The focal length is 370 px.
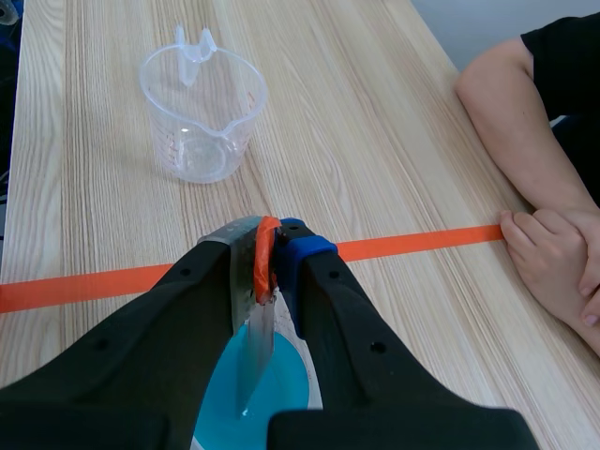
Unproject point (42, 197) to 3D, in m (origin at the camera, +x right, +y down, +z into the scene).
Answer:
(-0.202, -0.020, 0.279)

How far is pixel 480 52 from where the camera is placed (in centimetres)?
76.5

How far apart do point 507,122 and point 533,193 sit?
0.102 m

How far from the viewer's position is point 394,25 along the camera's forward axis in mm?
615

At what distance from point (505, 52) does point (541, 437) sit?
18.18 inches

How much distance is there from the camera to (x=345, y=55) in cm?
52.0

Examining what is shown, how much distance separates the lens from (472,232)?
41.2cm

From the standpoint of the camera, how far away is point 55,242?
10.44 inches

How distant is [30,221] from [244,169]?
17.7 centimetres

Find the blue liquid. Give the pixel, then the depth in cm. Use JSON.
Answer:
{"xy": [277, 398], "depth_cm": 24.0}

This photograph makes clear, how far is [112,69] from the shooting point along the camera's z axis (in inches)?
14.47

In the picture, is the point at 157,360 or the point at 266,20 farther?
the point at 266,20

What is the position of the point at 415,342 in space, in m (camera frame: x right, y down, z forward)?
(0.096, 0.104, 0.317)

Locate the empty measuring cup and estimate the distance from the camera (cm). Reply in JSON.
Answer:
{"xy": [202, 112], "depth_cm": 35.8}

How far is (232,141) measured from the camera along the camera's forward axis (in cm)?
27.6

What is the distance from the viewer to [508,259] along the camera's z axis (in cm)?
40.9

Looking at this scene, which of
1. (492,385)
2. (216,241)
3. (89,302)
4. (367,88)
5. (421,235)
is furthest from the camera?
(367,88)

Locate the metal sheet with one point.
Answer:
[251,348]

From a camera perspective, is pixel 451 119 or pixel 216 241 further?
pixel 451 119

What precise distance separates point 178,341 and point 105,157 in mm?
288
